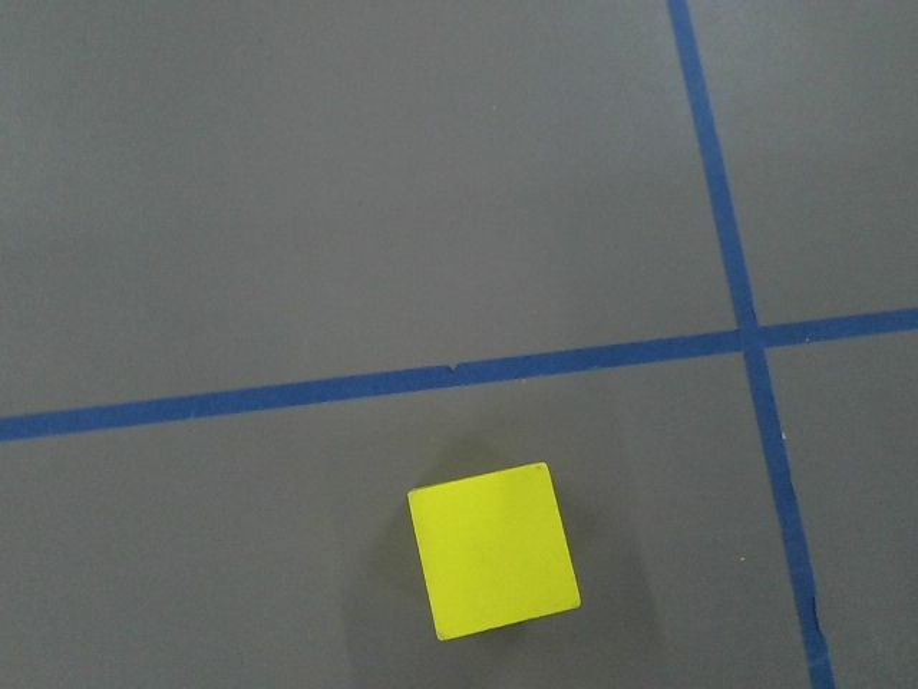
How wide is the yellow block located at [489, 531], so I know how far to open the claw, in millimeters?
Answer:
44 millimeters.
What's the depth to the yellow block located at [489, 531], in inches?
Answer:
7.9 inches.
